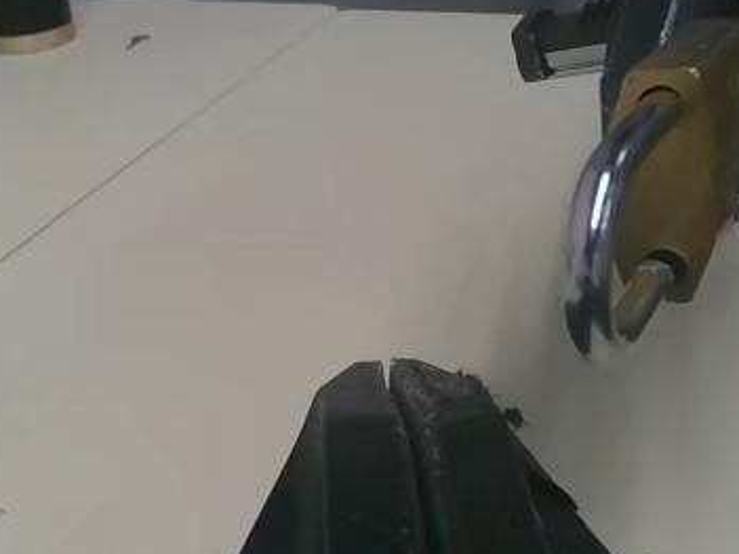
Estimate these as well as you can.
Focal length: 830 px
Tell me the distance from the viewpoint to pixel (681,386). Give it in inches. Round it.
9
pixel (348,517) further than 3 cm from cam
Yes.
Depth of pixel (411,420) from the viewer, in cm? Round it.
8
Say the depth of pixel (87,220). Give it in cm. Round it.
34
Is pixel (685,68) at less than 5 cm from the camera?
No.
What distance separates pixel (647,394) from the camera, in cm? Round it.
23
